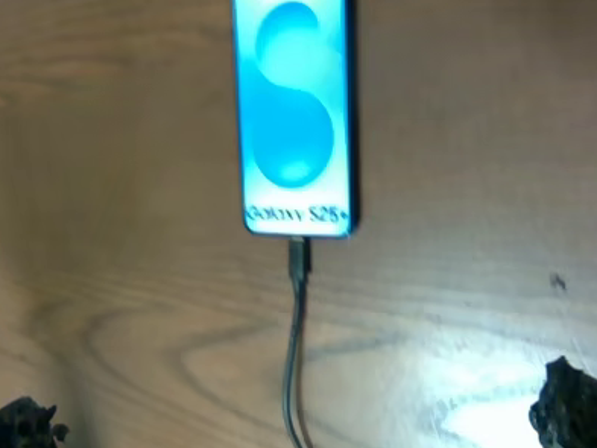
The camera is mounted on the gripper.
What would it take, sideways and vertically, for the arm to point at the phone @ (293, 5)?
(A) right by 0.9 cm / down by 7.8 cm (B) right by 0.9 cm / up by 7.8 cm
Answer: B
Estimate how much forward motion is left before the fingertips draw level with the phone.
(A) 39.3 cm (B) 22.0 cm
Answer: B
